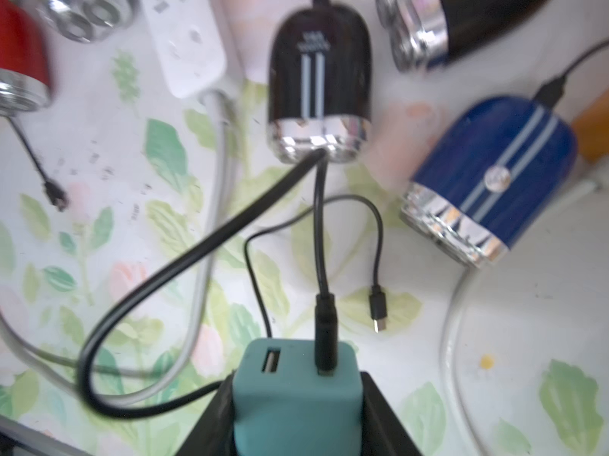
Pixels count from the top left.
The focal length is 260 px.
1. If you measured straight from the point at (4,205) to the teal charger at (294,378) with a ruler, what would you get? Measure in cm. Use a full sentence.
The segment joining the point at (4,205) and the teal charger at (294,378) has a length of 30.5 centimeters.
2. What's the camera depth reading for the teal charger at (294,378)? Measure in cm. Use a full sentence.
Looking through the camera, the teal charger at (294,378) is about 7.6 centimeters away.
3. Order the point at (129,188) and the point at (515,384) by distance to the camera: which is closest? Use a full sentence.
Between the point at (129,188) and the point at (515,384), the one closer to the camera is the point at (515,384).
